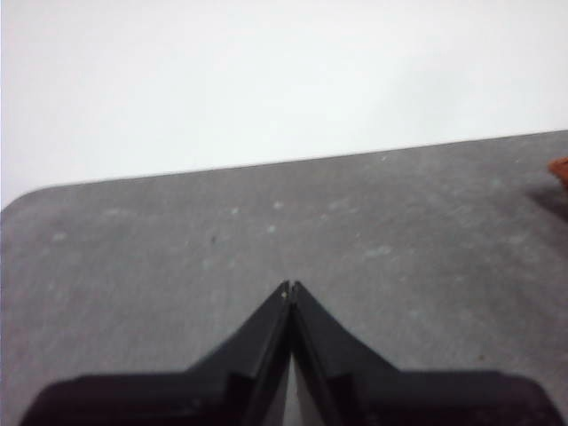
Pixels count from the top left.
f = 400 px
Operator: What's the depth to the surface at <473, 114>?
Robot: The depth is 754 mm.
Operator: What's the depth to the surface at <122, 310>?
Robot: The depth is 401 mm.
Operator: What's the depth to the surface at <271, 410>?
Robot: The depth is 95 mm.
